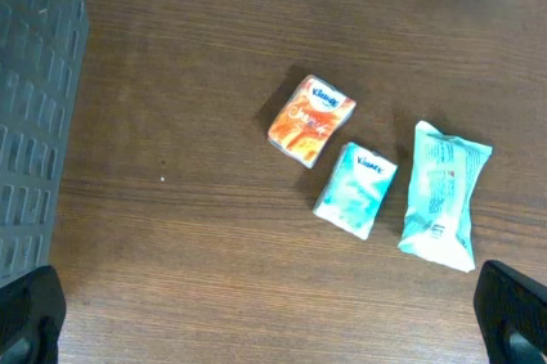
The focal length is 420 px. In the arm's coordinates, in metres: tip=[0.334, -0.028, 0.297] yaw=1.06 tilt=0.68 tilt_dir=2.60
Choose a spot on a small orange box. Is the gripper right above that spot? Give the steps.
Small orange box: at (315, 112)
Spot straight below the gripper: (262, 247)
Offset right in the image ≈ 0.048 m
Offset up in the image ≈ 0.125 m
Image right, in the arm's axes = (cos(yaw), sin(yaw)) = (cos(1.06), sin(1.06)) = (0.489, 0.872)
Image up, in the arm's axes = (-sin(yaw), cos(yaw)) = (-0.872, 0.489)
Move = offset right × image right + offset up × image up = 0.048 × (0.489, 0.872) + 0.125 × (-0.872, 0.489) = (-0.086, 0.103) m
Goal = tip + move = (0.334, -0.028) + (-0.086, 0.103) = (0.248, 0.075) m
Distance to move = √((-0.086)² + 0.103²) = 0.134 m
Lined up (within 0.02 m)? 0.134 ≥ 0.02, so no
